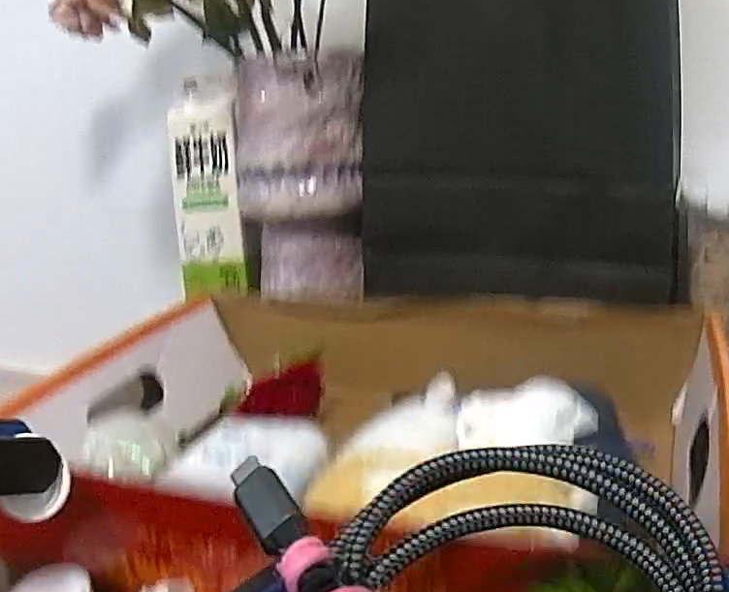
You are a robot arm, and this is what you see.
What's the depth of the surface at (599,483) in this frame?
approx. 14.2 cm
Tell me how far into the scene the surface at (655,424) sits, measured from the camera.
approx. 38.9 cm
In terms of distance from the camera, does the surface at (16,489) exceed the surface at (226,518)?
no
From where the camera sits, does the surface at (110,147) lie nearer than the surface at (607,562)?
no
